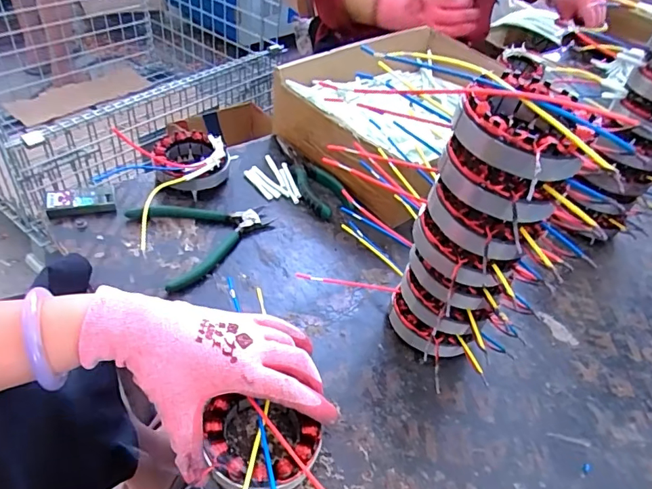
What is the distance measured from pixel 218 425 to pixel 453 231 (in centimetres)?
22.0

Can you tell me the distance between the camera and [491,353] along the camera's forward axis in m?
0.440

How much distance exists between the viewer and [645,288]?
1.834 ft

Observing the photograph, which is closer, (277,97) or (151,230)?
(151,230)

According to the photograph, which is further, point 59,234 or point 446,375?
point 59,234

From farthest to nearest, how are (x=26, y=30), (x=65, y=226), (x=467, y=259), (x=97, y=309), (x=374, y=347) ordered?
(x=26, y=30) → (x=65, y=226) → (x=374, y=347) → (x=467, y=259) → (x=97, y=309)

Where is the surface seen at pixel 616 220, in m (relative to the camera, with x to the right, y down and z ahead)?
(0.351, -0.026, 0.585)

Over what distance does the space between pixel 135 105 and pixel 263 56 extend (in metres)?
0.388

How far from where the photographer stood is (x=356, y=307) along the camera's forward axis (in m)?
0.468

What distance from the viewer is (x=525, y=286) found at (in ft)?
1.710

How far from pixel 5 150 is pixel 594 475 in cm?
106.9

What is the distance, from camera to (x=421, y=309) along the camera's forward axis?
0.411m

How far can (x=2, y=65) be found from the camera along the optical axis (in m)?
1.427

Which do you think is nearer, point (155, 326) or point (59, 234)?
point (155, 326)

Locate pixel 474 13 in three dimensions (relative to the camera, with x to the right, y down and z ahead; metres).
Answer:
(0.239, -0.368, 0.812)

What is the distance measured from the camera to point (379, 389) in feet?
1.325

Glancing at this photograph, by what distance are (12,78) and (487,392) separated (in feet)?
5.366

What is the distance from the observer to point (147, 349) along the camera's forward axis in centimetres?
29.7

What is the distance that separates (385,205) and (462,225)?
0.222 metres

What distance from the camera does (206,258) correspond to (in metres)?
0.479

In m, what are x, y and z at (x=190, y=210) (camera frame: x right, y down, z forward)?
(-0.149, -0.034, 0.521)

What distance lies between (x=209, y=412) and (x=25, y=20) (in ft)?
5.167

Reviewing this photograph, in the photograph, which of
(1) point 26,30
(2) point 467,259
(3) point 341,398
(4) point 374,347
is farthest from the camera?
(1) point 26,30
